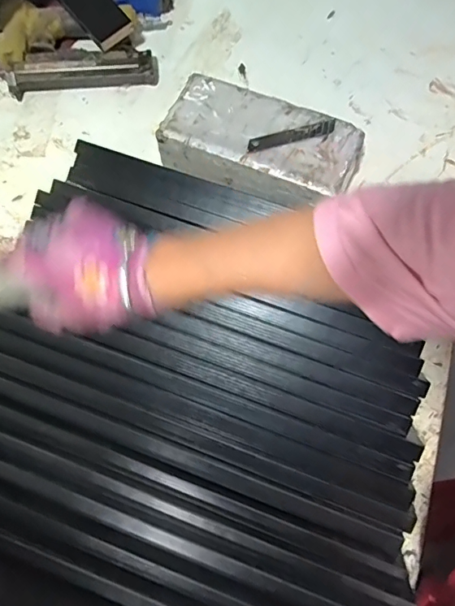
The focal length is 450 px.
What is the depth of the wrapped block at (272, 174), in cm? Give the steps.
Edge pixels: (166, 114), (353, 176)
Actual size across the line of sight ~ 22.0 cm
Size in pixels = sqrt((353 - 166)**2 + (176 - 114)**2) = 197 px
Depth = focal length * actual size / size in pixels = 450 * 22.0 / 197 = 50.3 cm
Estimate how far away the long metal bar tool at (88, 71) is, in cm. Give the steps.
Edge pixels: (2, 79), (157, 62)
Actual size across the line of sight ~ 19.8 cm
Size in pixels = sqrt((157 - 2)**2 + (79 - 62)**2) = 156 px
Depth = focal length * actual size / size in pixels = 450 * 19.8 / 156 = 57.1 cm
